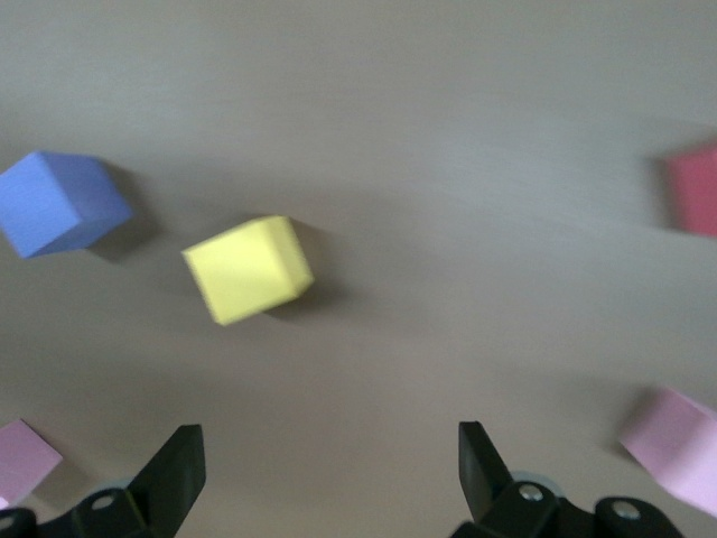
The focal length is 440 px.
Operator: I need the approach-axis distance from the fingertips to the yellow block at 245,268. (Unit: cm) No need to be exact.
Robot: 16 cm
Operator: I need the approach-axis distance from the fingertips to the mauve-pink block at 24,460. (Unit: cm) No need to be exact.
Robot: 22 cm
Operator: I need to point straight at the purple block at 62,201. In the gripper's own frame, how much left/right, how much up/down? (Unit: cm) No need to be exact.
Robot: Left 21 cm; up 9 cm
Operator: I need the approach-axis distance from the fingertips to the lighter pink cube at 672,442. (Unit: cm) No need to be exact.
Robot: 15 cm
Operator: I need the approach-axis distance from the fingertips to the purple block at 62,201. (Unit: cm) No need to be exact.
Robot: 17 cm
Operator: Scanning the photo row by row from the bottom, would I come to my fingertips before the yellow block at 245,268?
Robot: Yes
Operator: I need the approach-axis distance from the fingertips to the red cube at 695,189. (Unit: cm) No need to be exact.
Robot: 15 cm
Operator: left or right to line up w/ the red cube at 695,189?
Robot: Right
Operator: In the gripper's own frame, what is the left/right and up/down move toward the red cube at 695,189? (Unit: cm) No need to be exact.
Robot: Right 25 cm; up 10 cm
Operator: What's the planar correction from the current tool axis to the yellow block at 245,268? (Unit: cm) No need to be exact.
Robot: Left 7 cm; up 4 cm
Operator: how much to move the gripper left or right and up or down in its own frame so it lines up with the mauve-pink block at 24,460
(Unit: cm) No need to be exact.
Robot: Left 30 cm; down 14 cm
